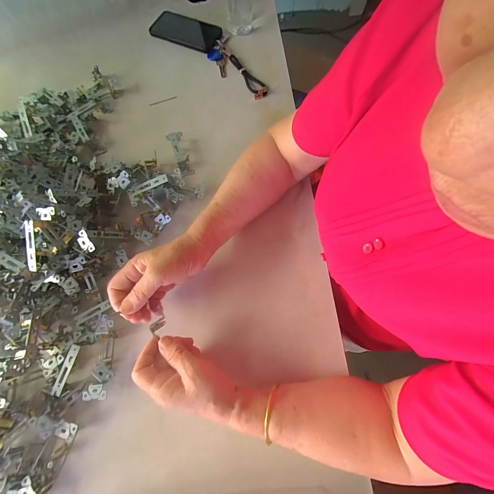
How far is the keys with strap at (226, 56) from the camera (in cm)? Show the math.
Edge pixels: (217, 40), (262, 97)
Actual size ≈ 16.5 cm
Size in pixels = √((262 − 217)² + (97 − 40)²) = 73 px
Focal length ≈ 230 px
Distance = focal length × actual size ÷ size in pixels = 230 × 16.5 ÷ 73 = 52.0 cm
